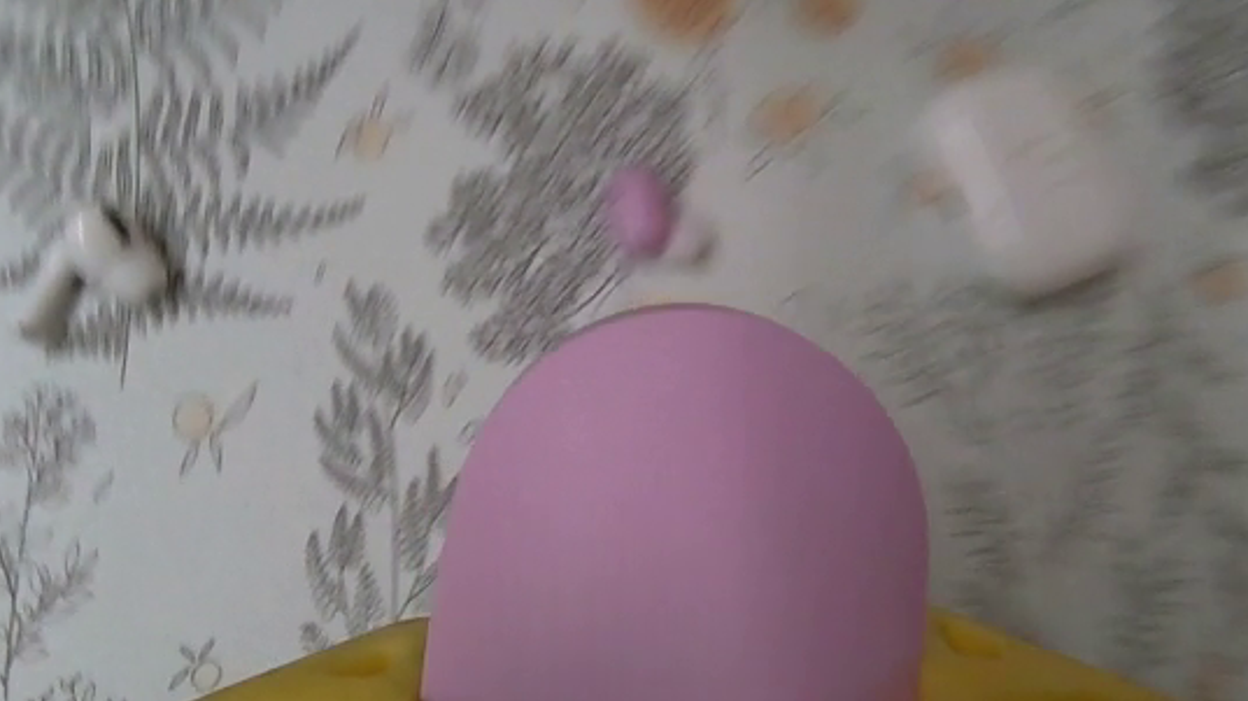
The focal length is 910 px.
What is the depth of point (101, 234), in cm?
18.5
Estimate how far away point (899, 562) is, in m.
0.07
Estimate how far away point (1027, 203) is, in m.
0.22
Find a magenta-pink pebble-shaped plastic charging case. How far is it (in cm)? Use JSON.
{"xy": [676, 629], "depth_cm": 6.9}
